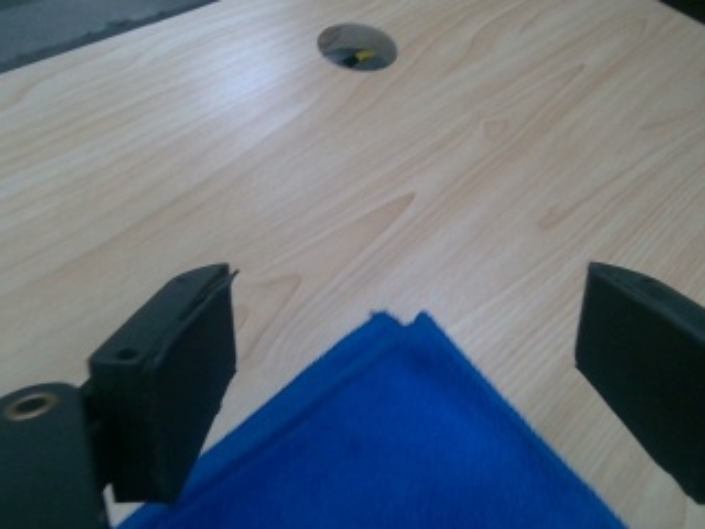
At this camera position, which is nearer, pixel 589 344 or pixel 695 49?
pixel 589 344

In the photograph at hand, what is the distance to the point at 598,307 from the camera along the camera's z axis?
9.3 centimetres

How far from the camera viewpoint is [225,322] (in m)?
0.094

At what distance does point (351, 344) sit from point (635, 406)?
0.365 feet

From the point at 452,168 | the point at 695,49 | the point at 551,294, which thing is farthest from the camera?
the point at 695,49

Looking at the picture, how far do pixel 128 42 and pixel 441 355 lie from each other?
0.790 feet

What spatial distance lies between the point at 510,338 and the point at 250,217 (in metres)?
0.122

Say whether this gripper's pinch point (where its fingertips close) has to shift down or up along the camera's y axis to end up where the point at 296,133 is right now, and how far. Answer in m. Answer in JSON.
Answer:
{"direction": "up", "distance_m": 0.074}

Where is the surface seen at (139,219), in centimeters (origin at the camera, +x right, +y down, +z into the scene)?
(-9.1, -1.9, 20.4)

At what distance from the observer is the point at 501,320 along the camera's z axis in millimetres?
198

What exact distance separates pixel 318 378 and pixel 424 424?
41mm

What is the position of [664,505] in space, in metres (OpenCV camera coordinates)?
(0.109, 0.084, 0.165)

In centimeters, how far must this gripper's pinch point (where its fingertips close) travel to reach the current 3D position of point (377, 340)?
7.5

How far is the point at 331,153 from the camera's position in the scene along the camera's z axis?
239 mm

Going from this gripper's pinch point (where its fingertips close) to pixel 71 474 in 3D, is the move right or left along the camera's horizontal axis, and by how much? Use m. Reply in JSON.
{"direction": "left", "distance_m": 0.040}

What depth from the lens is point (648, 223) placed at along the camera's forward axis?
0.239 m

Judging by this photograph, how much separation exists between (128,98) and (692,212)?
0.978ft

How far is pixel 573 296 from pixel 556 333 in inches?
0.88

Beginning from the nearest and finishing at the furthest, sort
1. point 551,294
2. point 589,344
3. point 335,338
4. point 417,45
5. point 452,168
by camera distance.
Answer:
point 589,344
point 335,338
point 551,294
point 452,168
point 417,45

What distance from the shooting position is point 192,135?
235 mm

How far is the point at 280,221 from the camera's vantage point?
21.2 centimetres

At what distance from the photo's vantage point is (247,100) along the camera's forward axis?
25.3cm

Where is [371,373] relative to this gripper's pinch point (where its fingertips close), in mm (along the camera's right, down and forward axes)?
(-3, 33, 64)

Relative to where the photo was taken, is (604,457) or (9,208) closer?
(604,457)

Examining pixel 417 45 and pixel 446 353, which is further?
pixel 417 45

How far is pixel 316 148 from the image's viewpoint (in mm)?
240

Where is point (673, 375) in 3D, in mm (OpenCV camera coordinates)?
(51, 18, 76)
